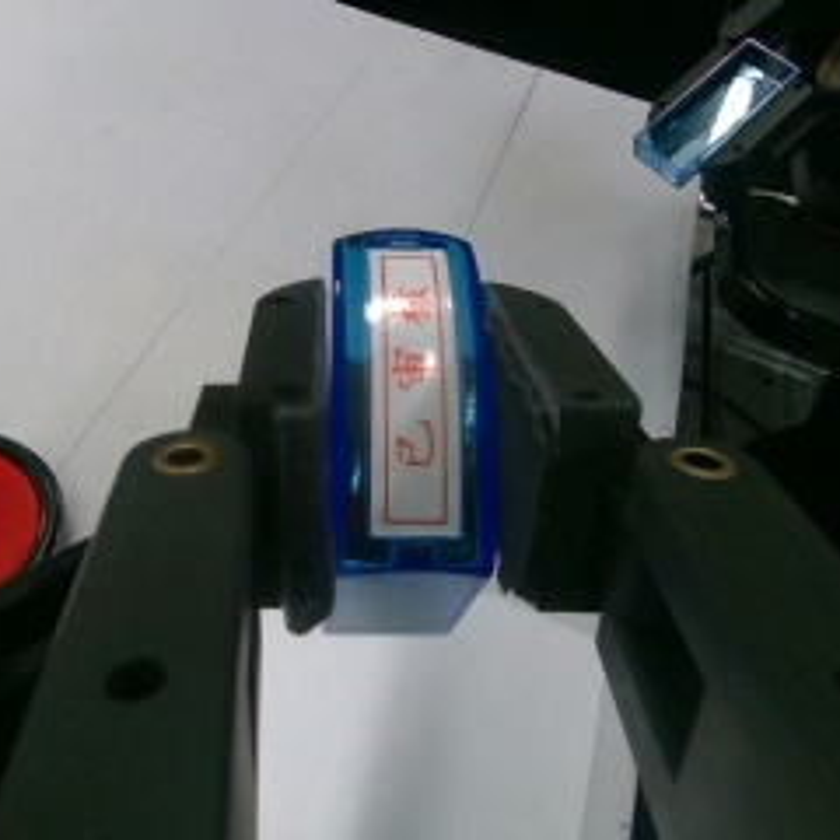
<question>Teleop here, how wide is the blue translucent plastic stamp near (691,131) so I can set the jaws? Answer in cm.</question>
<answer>2.1 cm</answer>
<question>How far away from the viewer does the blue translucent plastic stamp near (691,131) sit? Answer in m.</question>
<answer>0.252 m</answer>
